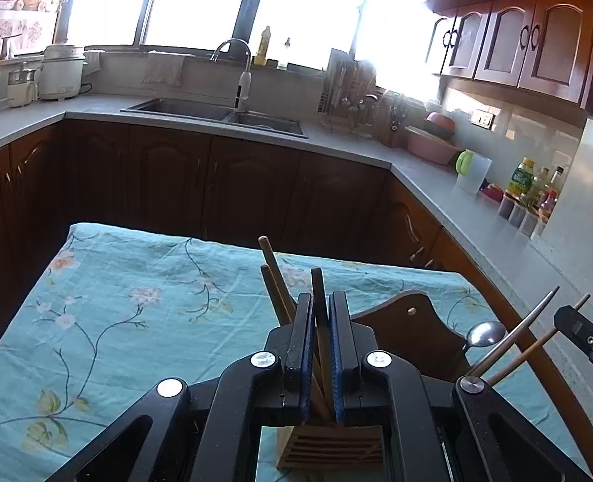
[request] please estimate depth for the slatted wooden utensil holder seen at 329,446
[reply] 19.1 cm
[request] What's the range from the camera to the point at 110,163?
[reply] 106.6 cm
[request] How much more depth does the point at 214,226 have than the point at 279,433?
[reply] 101.4 cm
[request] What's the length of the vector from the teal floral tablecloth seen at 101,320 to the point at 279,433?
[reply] 24.6 cm
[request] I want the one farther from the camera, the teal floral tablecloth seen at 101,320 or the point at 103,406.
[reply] the teal floral tablecloth seen at 101,320
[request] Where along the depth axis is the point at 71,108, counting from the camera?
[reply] 98.0 cm
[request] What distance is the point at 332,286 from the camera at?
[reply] 47.7 cm
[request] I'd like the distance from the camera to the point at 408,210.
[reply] 98.2 cm
